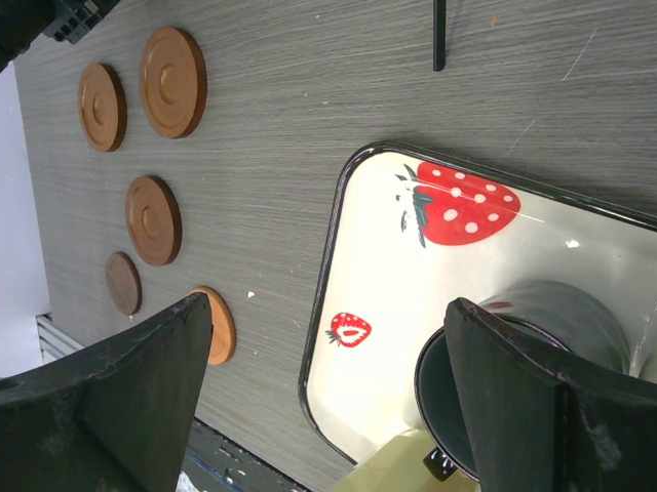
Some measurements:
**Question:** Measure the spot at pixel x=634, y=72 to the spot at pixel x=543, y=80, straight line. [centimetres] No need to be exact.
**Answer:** 4

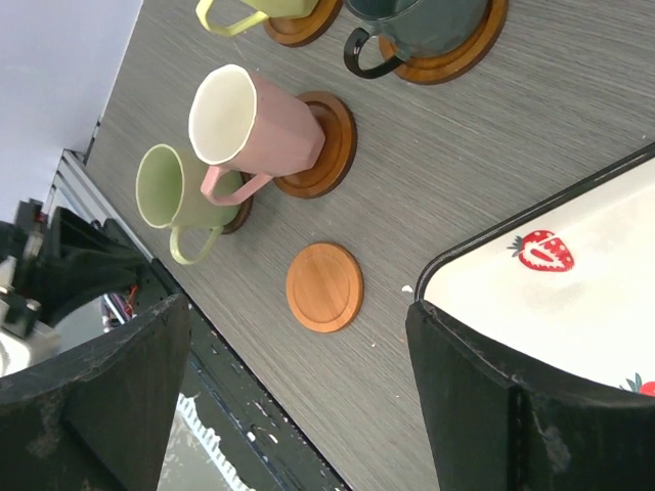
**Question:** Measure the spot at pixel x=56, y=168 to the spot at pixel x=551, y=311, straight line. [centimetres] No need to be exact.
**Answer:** 83

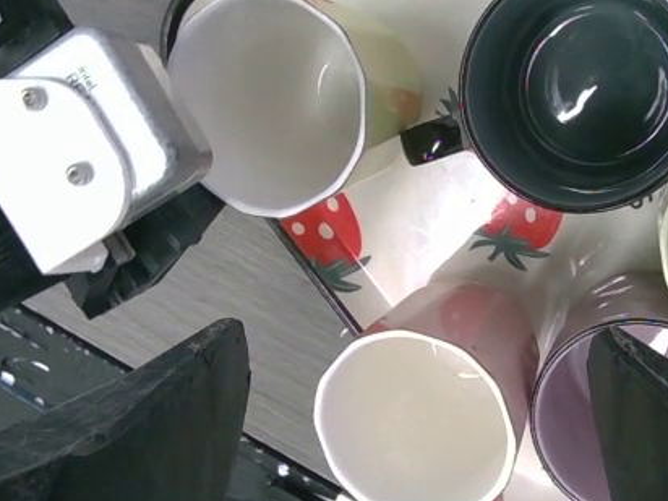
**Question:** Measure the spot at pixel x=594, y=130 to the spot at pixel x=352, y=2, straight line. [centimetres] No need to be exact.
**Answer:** 14

